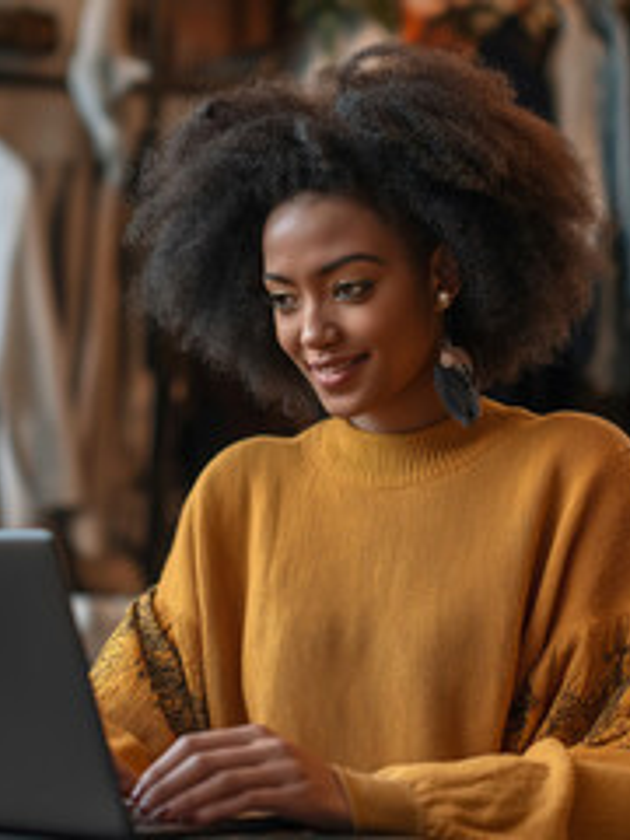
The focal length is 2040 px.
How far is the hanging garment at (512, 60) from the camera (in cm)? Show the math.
Edges: (515, 14), (554, 123)
Real size ≈ 20.2 cm
Size in the image = √((554 - 515)² + (123 - 14)²) = 116 px
Distance from the camera = focal length · real size / size in the image = 2040 · 20.2 / 116 = 355.2 cm
